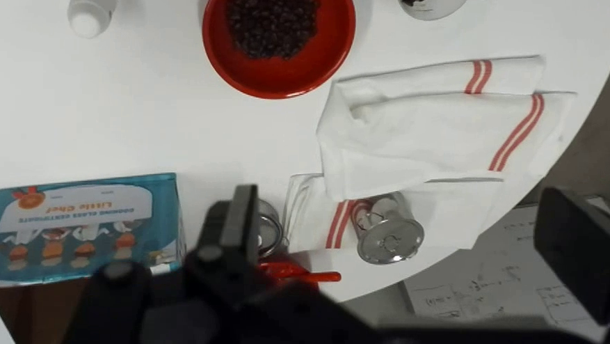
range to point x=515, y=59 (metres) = 0.609
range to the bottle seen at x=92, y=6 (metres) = 0.473
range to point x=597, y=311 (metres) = 0.135
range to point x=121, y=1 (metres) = 0.526
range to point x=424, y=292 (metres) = 1.462
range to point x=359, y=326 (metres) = 0.089
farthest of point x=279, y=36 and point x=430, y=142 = point x=430, y=142
